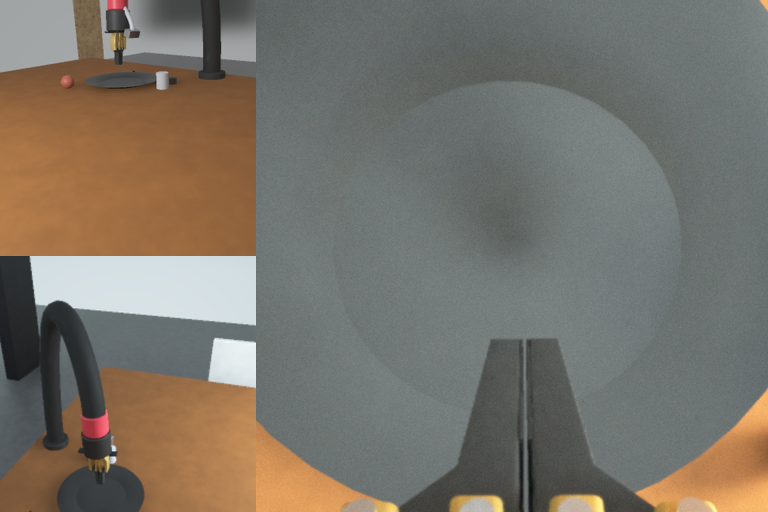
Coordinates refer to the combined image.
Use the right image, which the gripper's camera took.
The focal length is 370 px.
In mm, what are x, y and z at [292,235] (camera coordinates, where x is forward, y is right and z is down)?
(142, -83, -8)

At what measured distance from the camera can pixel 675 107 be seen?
13.1 centimetres

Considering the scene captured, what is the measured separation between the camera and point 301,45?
0.12m

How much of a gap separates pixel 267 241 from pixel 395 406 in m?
0.09

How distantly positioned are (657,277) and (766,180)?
0.05m

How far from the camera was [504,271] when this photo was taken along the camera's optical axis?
0.15 metres

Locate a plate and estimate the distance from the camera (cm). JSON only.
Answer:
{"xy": [498, 220], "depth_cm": 14.6}

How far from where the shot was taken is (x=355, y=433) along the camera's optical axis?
0.16 meters

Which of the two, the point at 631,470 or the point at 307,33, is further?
the point at 631,470

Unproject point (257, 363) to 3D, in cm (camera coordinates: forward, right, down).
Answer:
(15.1, -10.3, 4.4)

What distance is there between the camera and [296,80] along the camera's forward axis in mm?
124

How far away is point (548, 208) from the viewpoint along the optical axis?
0.14m

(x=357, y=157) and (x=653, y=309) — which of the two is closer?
(x=357, y=157)

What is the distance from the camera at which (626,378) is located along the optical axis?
0.549 ft

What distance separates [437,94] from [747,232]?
5.11 inches

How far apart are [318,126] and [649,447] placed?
0.632 ft

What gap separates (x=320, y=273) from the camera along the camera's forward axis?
0.15 m
